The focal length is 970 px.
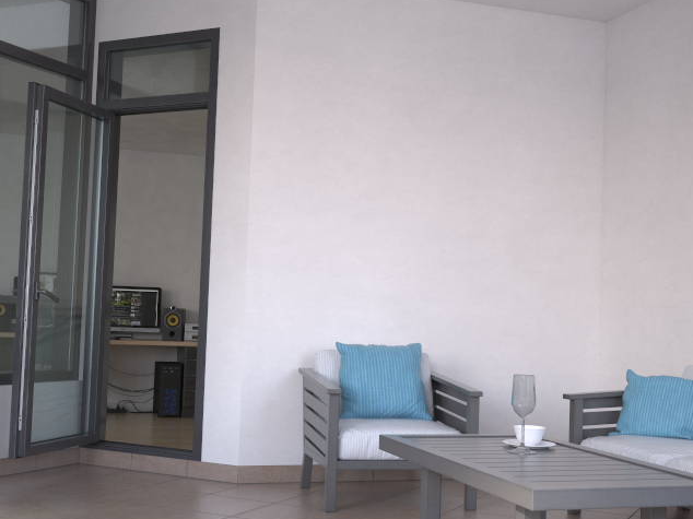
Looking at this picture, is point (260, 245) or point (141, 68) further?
point (141, 68)

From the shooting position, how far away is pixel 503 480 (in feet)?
9.54

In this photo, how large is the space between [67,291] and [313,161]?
1599 millimetres

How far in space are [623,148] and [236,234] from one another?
2450 mm

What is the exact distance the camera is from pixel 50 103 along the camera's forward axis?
212 inches

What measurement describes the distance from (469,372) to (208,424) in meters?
1.59

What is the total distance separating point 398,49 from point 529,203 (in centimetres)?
125

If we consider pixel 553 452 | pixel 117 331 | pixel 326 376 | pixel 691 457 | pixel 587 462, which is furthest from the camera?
pixel 117 331

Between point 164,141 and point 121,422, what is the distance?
2727 mm

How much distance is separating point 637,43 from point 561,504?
3.91 metres

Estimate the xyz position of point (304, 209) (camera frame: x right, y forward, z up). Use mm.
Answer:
(-242, 5565, 288)

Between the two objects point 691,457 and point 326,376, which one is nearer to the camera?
point 691,457

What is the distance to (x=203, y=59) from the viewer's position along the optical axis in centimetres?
571

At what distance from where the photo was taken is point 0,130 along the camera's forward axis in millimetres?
5419

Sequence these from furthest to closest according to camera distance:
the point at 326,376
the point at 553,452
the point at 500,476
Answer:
the point at 326,376, the point at 553,452, the point at 500,476

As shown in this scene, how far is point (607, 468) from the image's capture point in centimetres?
325

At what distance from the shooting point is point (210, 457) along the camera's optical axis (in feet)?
17.9

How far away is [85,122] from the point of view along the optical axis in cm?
573

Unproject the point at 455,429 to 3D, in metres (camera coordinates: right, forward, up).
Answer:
(0.56, 4.94, -0.87)

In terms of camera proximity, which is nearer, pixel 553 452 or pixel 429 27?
pixel 553 452

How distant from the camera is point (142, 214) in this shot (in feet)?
33.0

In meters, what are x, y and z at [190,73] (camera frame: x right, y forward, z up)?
(-0.92, 5.75, 1.10)

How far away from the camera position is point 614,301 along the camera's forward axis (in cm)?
599
